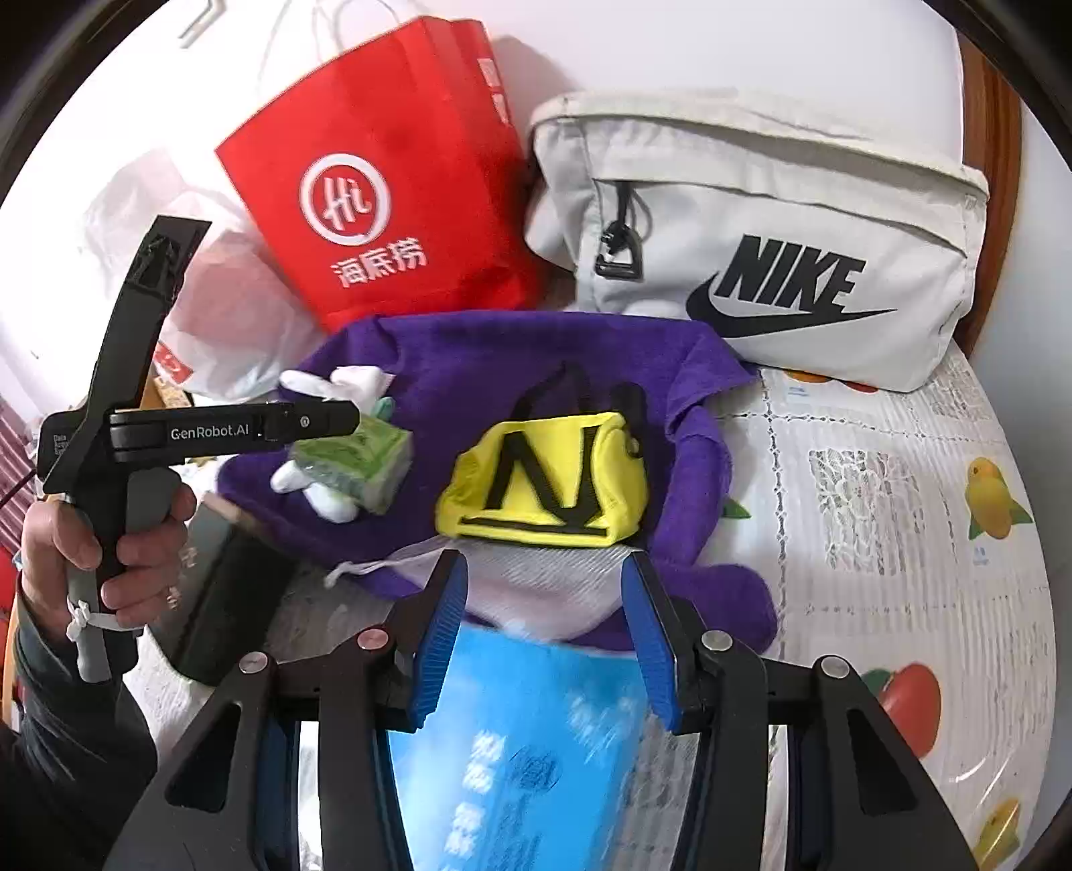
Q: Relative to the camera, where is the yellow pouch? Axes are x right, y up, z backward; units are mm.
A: (8, -14, -214)
